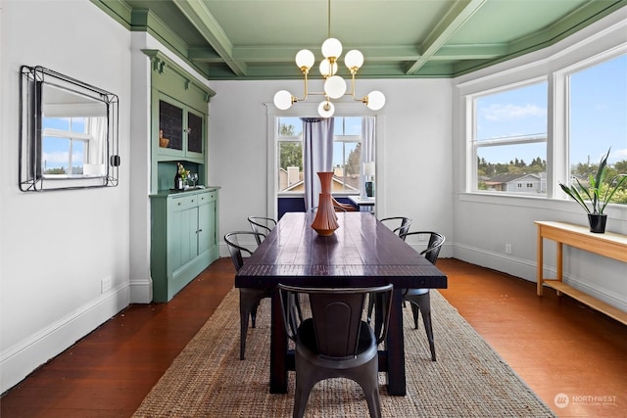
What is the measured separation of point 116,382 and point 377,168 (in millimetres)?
4041

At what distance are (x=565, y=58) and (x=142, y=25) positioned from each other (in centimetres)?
410

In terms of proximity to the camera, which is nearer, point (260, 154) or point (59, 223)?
point (59, 223)

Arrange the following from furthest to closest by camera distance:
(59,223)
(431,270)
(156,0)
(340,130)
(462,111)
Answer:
(340,130)
(462,111)
(156,0)
(59,223)
(431,270)

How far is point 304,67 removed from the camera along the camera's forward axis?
2.89 metres

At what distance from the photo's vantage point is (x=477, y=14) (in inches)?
139

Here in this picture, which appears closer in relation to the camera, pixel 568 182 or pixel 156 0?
pixel 156 0

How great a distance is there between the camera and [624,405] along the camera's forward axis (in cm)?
188

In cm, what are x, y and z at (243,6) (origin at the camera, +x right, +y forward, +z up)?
(-63, 331, 183)

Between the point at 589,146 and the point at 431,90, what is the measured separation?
85.4 inches

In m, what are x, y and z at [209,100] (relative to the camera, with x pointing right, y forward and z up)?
(-1.46, 5.12, 1.52)

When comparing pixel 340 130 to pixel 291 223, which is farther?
pixel 340 130

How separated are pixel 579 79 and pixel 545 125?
560 mm

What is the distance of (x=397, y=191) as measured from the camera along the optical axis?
522cm

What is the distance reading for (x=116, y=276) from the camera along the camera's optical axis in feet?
10.4

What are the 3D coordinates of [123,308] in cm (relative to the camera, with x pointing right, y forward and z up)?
(-169, 326, -89)

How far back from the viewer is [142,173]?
335cm

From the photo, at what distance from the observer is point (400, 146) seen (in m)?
5.18

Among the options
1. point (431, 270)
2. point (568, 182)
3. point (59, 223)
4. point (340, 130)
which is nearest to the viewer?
point (431, 270)

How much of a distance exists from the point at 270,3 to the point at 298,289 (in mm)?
2844

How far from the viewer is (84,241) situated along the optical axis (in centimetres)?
272

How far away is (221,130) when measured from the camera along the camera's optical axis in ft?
17.0

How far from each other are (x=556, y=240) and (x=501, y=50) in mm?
2373
